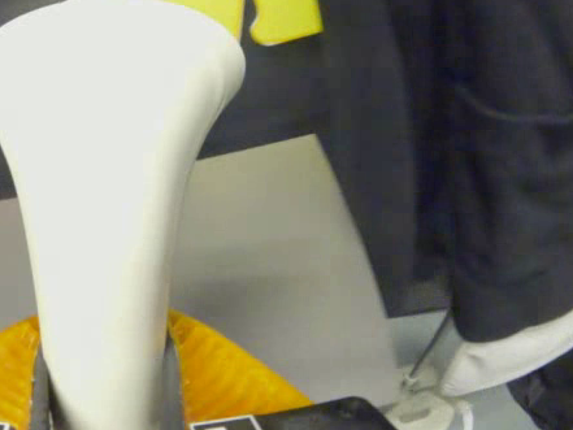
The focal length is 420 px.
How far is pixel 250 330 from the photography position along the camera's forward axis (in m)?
0.309

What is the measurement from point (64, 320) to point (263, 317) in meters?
0.225

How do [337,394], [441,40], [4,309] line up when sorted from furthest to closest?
[4,309] → [337,394] → [441,40]

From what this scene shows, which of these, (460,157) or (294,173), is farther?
(294,173)

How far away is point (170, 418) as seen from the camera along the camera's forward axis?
0.084 m

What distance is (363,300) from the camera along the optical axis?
0.322 metres

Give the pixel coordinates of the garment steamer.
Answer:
(101, 192)

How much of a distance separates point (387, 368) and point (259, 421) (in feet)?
0.723

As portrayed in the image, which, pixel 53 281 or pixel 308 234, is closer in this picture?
pixel 53 281

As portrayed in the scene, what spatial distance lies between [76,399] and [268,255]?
0.913 feet

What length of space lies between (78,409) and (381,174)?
0.879ft

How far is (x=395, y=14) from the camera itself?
0.217 meters

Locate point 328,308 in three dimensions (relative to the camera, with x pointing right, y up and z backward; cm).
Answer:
(3.7, -8.2, -32.0)

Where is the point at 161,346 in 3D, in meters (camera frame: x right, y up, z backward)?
(-0.033, -0.046, -0.117)

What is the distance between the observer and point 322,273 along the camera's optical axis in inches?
13.76

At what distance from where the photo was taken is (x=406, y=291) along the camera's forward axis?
1.176 feet

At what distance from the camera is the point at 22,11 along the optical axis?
48.1 cm

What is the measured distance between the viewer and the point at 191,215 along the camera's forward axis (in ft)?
1.388
